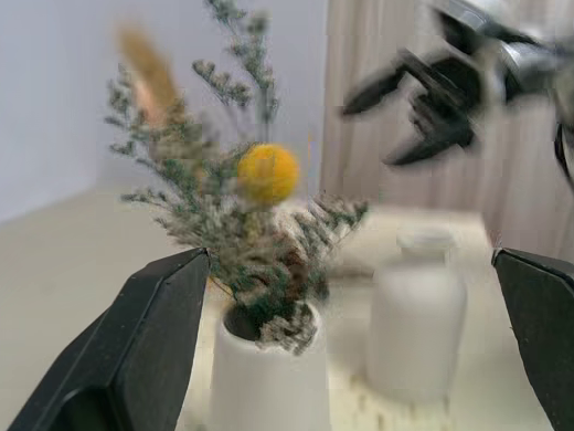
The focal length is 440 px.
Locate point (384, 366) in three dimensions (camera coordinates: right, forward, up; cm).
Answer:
(7.9, 34.5, -12.2)

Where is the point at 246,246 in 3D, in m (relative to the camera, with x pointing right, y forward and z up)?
(-0.019, 0.208, -0.015)

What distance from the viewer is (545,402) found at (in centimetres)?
8.0

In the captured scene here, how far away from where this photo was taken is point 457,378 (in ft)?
1.22

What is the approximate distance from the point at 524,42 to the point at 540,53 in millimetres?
16

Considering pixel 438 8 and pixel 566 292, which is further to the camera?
pixel 438 8

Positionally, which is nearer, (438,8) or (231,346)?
(231,346)

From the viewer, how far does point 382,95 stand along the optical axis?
41.1cm

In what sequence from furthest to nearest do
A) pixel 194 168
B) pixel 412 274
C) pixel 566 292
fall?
pixel 412 274, pixel 194 168, pixel 566 292

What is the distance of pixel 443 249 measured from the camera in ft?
1.07

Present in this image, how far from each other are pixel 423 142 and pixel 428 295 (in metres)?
0.13

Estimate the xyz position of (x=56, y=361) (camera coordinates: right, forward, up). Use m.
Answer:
(-0.033, 0.063, -0.021)

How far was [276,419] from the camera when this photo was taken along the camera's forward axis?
0.714ft

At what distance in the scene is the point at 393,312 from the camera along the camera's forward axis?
0.33 meters

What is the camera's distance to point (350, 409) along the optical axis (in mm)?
344

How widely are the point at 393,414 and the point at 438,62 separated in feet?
0.97

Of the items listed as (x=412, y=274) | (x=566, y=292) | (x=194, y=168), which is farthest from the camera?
(x=412, y=274)

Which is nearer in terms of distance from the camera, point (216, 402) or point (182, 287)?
point (182, 287)

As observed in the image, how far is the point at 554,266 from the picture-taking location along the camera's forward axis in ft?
0.27

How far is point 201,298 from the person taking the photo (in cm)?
9.8

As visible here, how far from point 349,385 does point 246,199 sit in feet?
0.78

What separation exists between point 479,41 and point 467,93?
0.132ft
